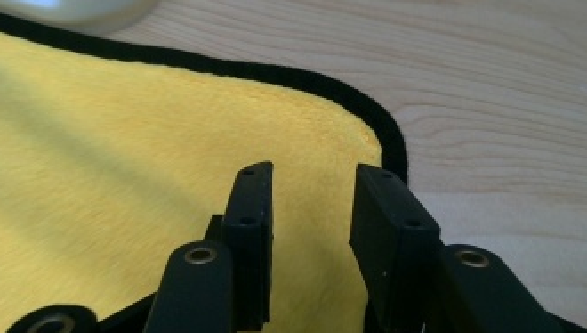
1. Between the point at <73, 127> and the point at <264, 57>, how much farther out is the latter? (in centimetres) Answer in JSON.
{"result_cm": 2.3}
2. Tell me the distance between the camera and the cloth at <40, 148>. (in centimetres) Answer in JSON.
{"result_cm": 13.2}
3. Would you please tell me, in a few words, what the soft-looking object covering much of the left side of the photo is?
A fuzzy cloth
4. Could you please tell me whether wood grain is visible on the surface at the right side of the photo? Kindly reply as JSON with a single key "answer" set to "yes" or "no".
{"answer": "yes"}
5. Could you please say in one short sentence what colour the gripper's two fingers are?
The gripper's fingers are black.
